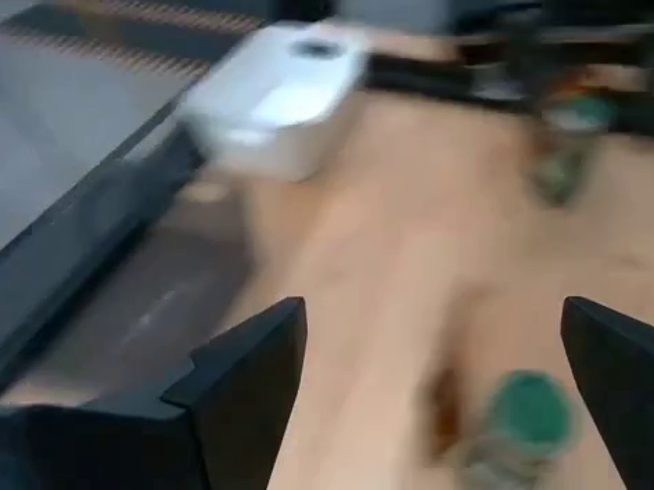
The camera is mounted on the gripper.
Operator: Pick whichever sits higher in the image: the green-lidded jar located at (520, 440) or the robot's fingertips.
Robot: The robot's fingertips.
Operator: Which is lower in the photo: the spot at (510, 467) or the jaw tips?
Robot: The spot at (510, 467).
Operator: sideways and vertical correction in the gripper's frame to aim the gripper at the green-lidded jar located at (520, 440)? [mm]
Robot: Right 53 mm, down 108 mm.
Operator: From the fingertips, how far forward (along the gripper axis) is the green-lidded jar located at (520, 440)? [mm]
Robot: About 75 mm.
